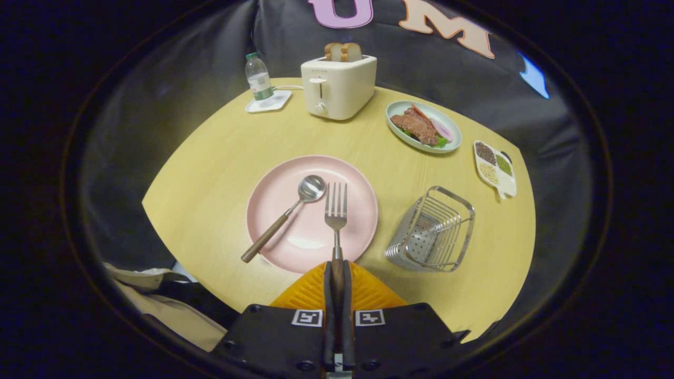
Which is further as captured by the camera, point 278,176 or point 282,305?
point 278,176

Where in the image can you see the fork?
(336, 210)

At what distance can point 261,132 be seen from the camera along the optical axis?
1.240ft

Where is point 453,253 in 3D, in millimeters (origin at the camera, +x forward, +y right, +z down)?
(242, 198, 116)

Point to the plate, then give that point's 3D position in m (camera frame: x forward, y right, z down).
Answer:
(274,195), at (0.287, -0.118, -0.002)

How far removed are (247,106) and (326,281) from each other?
0.60m

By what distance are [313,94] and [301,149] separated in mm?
153

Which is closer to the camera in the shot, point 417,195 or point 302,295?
point 302,295

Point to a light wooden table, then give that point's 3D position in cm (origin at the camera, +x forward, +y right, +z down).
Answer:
(210,174), at (32.4, -31.2, -6.0)

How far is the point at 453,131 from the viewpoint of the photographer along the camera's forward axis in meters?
0.36

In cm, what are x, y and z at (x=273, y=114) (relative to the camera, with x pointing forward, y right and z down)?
(41.3, -19.2, -26.7)

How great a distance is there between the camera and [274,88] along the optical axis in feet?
1.61

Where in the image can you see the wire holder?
(432, 229)

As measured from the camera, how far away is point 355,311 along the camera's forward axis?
6.6 cm

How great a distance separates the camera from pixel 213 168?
332 mm

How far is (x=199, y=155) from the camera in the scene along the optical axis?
35.4 centimetres

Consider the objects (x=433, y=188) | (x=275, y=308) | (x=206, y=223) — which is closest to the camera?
(x=275, y=308)

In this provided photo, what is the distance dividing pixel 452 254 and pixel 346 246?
0.629 ft

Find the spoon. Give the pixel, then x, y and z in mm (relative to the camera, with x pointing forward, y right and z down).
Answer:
(287, 213), at (248, -80, 31)

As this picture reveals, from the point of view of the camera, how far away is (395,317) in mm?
56

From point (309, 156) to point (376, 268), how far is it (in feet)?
0.79

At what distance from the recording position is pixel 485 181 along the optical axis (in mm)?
305
